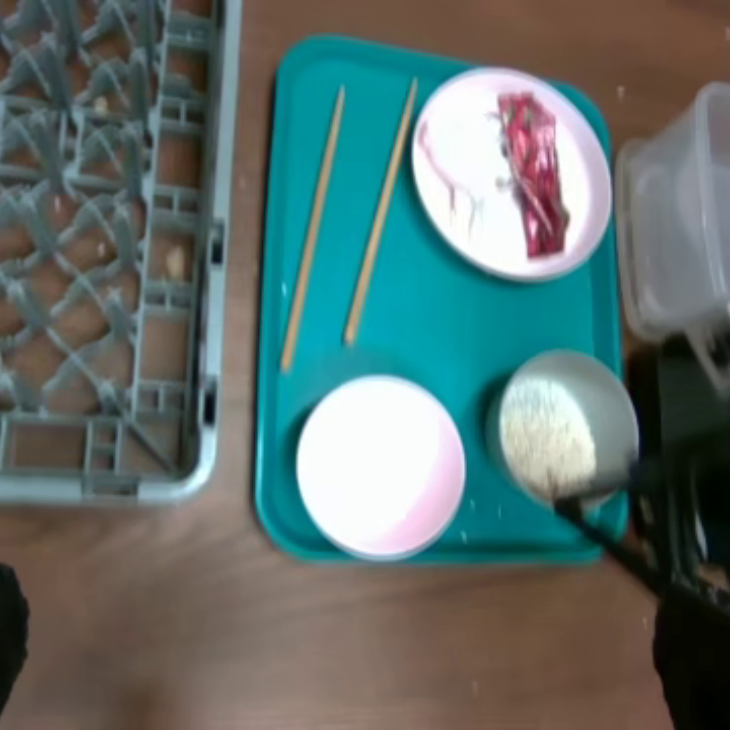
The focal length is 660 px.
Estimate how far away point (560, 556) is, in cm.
51.0
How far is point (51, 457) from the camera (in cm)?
43.4
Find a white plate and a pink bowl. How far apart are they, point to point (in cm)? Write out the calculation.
White plate: pixel (473, 209), depth ≈ 54.7 cm
Pink bowl: pixel (378, 457), depth ≈ 47.3 cm
Offset across the image ≈ 21.2 cm
Depth offset = 54.7 - 47.3 = 7.4 cm
Distance = sqrt(offset across the image^2 + depth offset^2) = sqrt(21.2^2 + 7.4^2) = 22.5 cm
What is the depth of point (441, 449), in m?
0.47
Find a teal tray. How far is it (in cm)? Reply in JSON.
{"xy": [459, 323], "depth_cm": 53.4}
